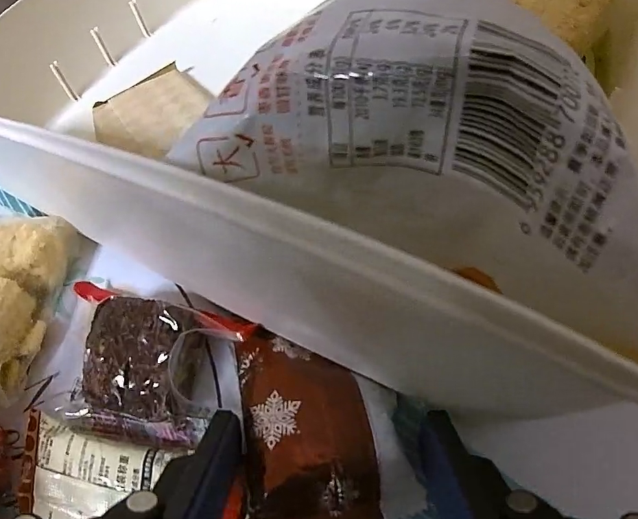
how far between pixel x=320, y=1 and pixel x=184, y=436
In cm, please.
That's roughly 28.8 centimetres.
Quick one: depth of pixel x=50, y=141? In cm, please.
Roughly 7.8 centimetres from the viewpoint.
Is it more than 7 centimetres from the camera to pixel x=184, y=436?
yes
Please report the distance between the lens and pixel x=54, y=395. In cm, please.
The depth is 14.0 centimetres.
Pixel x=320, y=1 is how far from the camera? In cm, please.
It's about 26.5 centimetres away.
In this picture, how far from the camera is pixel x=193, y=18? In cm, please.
27.5 centimetres, roughly.
